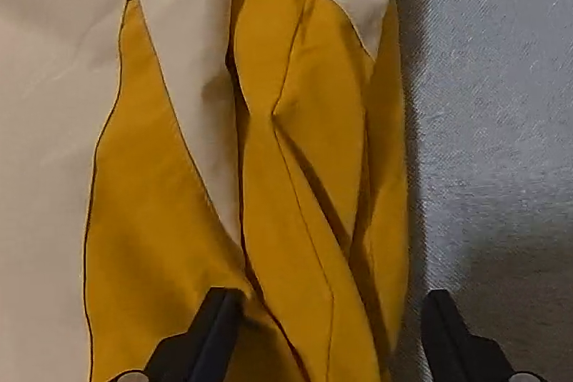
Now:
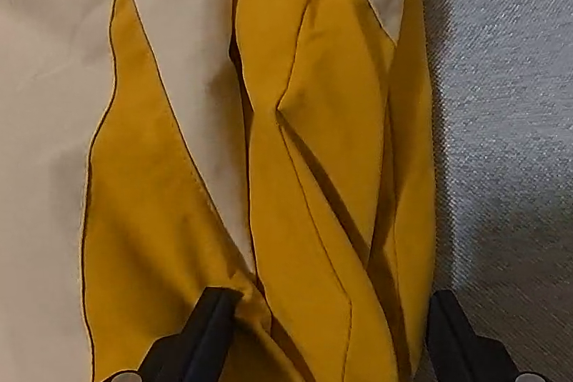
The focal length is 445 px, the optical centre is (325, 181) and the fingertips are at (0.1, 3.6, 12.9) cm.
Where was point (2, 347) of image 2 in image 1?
[4, 347]
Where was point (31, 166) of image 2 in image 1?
[36, 170]
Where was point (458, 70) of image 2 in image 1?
[429, 87]
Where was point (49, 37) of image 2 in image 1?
[56, 45]
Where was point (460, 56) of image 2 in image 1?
[431, 75]
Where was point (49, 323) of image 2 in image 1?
[51, 322]
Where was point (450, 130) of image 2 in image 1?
[421, 141]
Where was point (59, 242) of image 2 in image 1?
[62, 242]
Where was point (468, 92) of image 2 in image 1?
[438, 107]
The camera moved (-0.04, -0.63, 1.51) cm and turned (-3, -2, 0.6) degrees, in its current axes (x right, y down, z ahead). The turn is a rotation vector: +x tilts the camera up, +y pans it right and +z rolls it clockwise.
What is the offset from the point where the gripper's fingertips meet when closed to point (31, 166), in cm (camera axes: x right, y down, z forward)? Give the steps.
Same point in image 1: (36, 170)
Lens distortion: large, but it has little effect on this depth
Corrected for the turn = (36, 170) rotated by (3, 2, -0.6) degrees = (57, 150)
Parallax in x = 57 − 31 = 26 px
Pixels from centre = 57 − 325 = -268 px
Depth = (focal length × move right − pixels from centre × move ahead) / parallax = (445 × (-0.04) − (-268) × 1.51) / 26 = (-17.8 − (-404.68)) / 26 = 386.88 / 26 = 14.9 cm
Right of the camera ≈ -11.7 cm
Down from the camera ≈ -0.6 cm
Offset = (right, down, depth) − fingertips = (-11.7, -0.6, 14.9) − (0.1, 3.6, 12.9) = (-11.8, -4.2, 2.0) cm
Between the fingers? no
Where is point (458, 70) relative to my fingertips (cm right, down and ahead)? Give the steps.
Same point in image 1: (429, 87)
Lens distortion: too large to triangulate
Depth by eye ≈ 13.8 cm
Right of the camera ≈ 4.4 cm
Down from the camera ≈ -3.7 cm
Offset = (right, down, depth) − fingertips = (4.4, -3.7, 13.8) − (0.1, 3.6, 12.9) = (4.3, -7.3, 0.9) cm
Between the fingers? no
